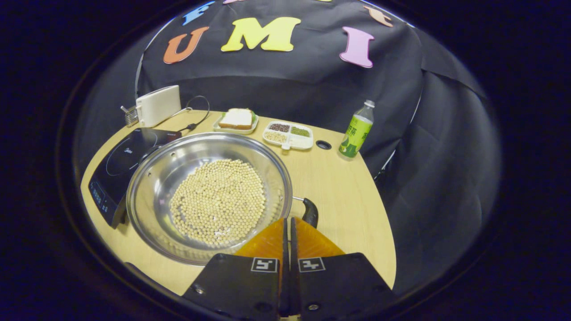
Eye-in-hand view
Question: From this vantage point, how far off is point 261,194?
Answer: 23.2 cm.

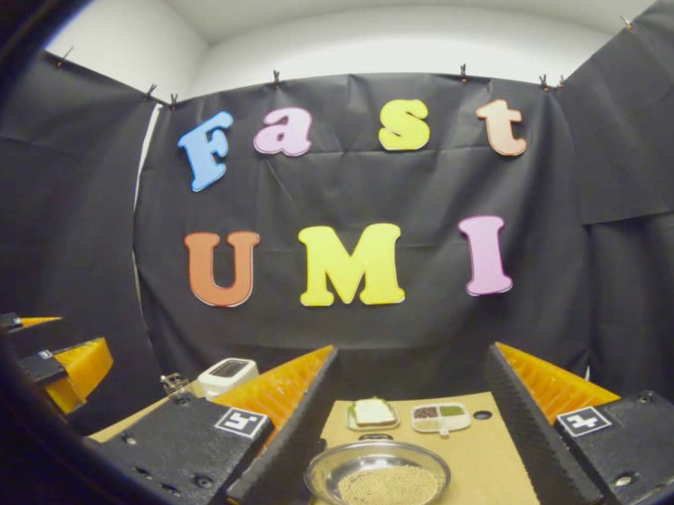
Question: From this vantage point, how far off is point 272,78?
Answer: 116.5 cm.

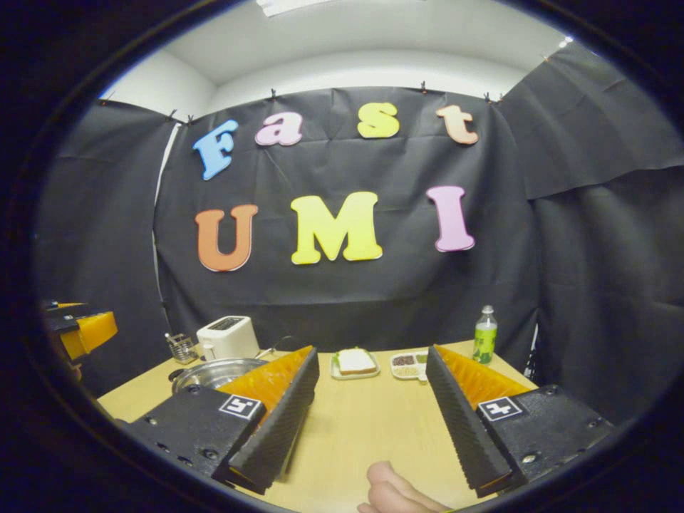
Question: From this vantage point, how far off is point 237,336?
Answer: 63.5 cm.

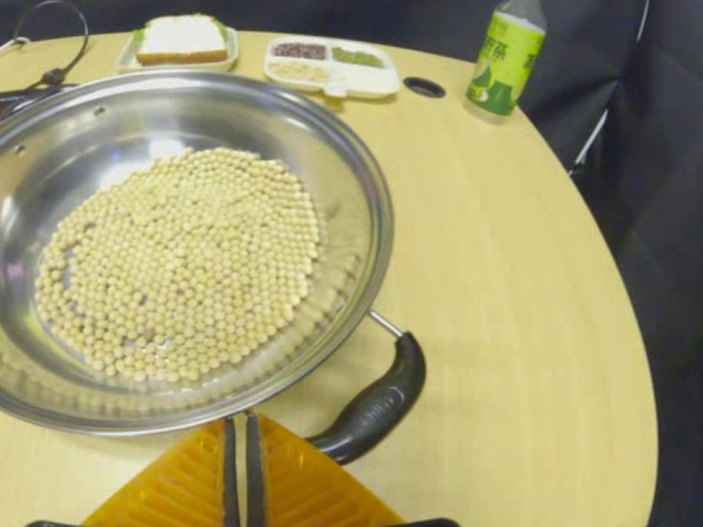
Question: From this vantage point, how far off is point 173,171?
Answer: 24.8 cm.

